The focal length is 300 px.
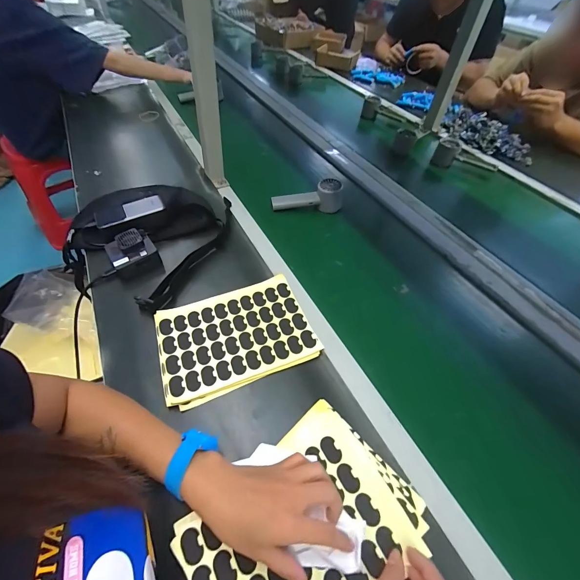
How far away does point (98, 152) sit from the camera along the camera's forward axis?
3.261ft

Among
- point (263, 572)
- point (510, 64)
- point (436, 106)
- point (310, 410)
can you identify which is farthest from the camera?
point (510, 64)

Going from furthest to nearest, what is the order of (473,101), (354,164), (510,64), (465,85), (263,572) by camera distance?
1. (465,85)
2. (473,101)
3. (510,64)
4. (354,164)
5. (263,572)

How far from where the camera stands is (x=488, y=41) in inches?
50.17

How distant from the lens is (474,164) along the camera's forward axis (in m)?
0.815

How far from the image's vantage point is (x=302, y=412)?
40.0cm

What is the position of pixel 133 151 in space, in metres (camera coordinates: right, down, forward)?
(-0.548, -0.481, 0.959)

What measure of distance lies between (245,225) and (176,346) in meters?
0.298

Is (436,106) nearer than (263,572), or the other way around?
(263,572)

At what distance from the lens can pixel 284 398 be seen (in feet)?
1.354

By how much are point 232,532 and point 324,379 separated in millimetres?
206

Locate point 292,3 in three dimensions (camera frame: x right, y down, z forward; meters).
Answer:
(0.008, -2.139, 2.089)

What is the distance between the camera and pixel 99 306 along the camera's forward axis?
0.495 metres

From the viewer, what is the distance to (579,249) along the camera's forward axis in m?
1.002

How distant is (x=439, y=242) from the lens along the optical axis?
24.96 inches

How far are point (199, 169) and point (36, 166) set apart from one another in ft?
3.443

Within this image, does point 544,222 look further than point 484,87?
No

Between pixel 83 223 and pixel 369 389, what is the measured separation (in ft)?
1.932

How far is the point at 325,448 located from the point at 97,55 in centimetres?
120.6

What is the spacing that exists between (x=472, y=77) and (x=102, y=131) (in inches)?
63.96

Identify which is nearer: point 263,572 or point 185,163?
point 263,572

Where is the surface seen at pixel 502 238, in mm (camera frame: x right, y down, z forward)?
(748, -186, 1106)

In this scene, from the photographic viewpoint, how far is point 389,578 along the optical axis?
0.293m
